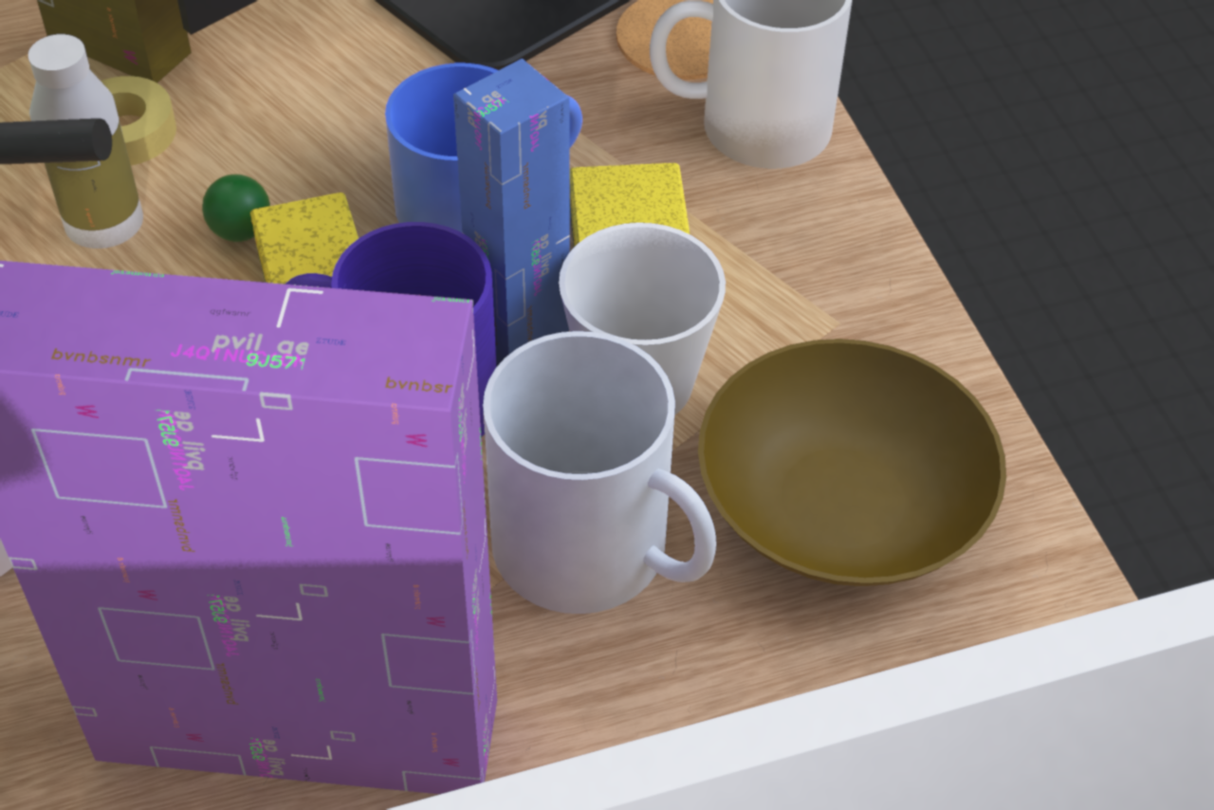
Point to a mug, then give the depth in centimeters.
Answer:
(585,431), 93.5 centimeters

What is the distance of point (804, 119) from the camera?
1.093 meters

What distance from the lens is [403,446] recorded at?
0.638 m

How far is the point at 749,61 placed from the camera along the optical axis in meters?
1.059

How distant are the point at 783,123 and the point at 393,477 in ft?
1.685

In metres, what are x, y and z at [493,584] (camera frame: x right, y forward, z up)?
(-0.058, 0.920, -0.092)

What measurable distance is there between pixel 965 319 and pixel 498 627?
0.337 meters

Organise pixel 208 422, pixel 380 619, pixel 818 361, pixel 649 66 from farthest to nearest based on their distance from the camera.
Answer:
pixel 649 66
pixel 818 361
pixel 380 619
pixel 208 422

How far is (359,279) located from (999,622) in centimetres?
37.6

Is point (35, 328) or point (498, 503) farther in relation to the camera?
point (498, 503)

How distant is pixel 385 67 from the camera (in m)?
1.173

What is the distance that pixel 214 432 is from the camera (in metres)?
0.643

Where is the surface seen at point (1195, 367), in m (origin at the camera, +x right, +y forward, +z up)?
(0.698, 2.132, 0.044)

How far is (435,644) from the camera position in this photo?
740 millimetres

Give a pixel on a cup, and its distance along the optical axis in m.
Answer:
(647, 295), 0.999 m

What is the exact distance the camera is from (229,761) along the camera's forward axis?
839 millimetres

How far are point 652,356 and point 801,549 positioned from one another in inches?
4.99

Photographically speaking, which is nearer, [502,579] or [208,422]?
[208,422]

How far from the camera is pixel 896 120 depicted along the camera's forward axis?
7.871 ft
